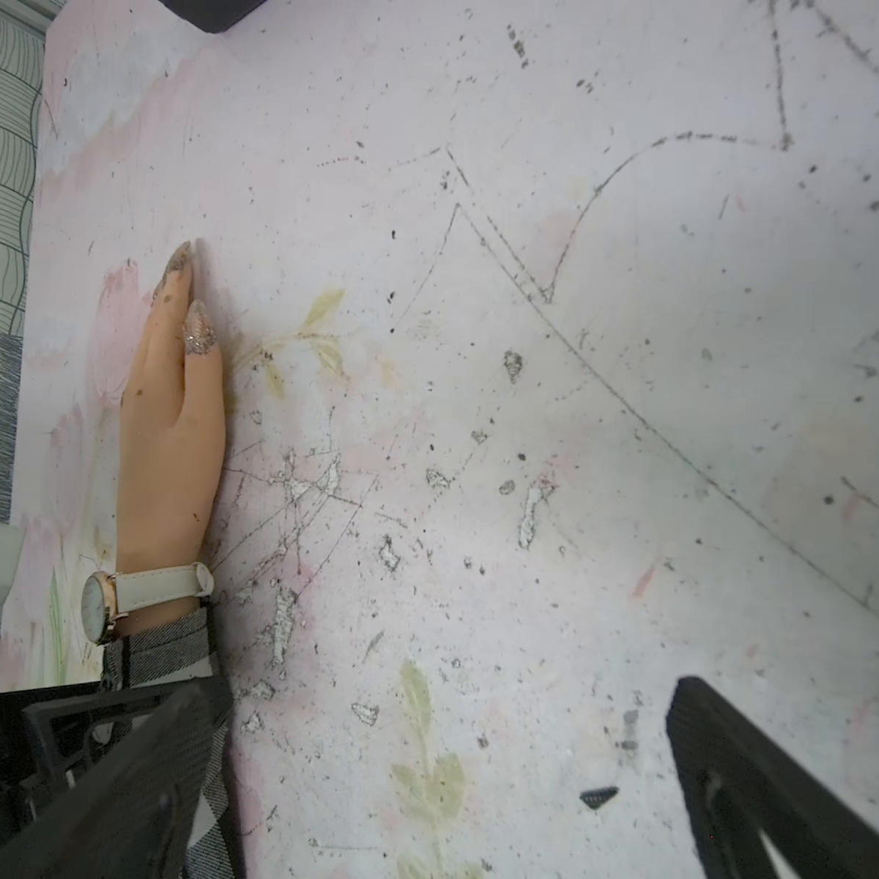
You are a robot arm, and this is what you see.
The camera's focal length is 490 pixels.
Question: How much further along its pointing direction must the tool tip go to reach the level of the slim white strap at (149, 587)?
Answer: 12.4 cm

Question: Left of the end effector or right of it, where's the slim white strap at (149, 587)?
Answer: left

